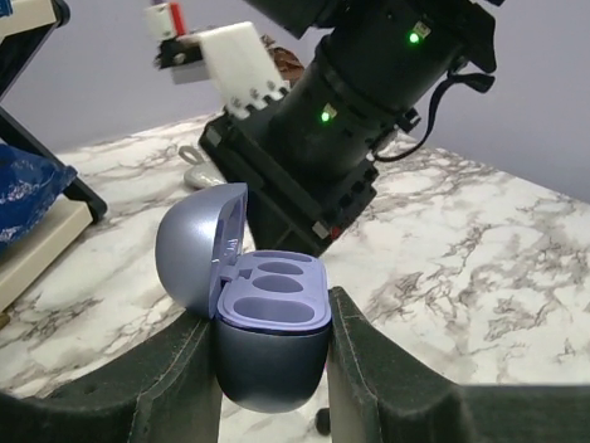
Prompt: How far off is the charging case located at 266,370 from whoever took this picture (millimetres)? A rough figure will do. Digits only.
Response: 106

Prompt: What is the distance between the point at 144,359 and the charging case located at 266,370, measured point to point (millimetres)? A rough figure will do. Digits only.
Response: 28

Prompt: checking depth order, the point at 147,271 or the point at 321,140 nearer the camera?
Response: point at 321,140

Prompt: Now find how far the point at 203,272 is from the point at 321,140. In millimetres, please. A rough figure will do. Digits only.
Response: 165

